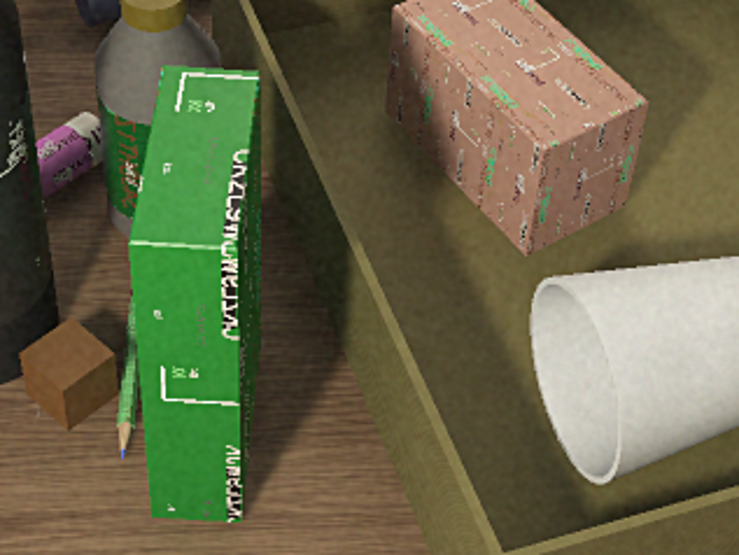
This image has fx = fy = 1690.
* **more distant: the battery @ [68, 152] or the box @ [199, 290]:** The battery
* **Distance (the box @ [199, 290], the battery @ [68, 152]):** 25.2 centimeters
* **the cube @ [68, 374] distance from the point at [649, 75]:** 37.7 centimeters
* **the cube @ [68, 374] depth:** 74.7 centimeters
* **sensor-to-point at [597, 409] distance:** 77.3 centimeters
